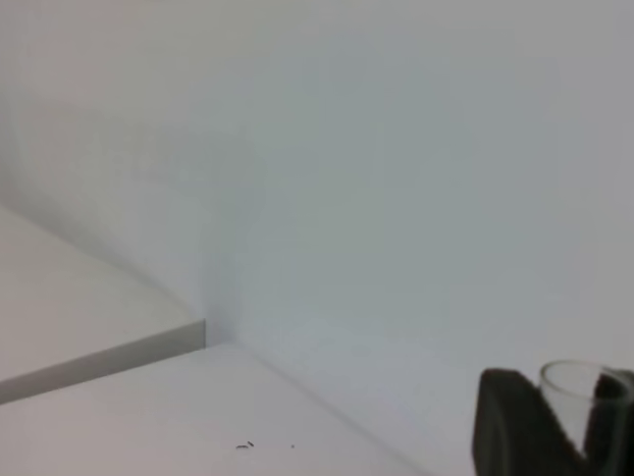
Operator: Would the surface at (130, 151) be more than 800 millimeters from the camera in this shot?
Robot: No.
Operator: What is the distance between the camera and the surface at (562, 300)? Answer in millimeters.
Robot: 289 millimeters from the camera.
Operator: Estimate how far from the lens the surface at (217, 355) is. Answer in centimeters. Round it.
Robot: About 49 centimeters from the camera.
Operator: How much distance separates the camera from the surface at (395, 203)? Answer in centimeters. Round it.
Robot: 35 centimeters.
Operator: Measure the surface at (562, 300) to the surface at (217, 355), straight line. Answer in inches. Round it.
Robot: Approximately 11 inches.
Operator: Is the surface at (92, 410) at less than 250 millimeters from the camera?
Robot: No.
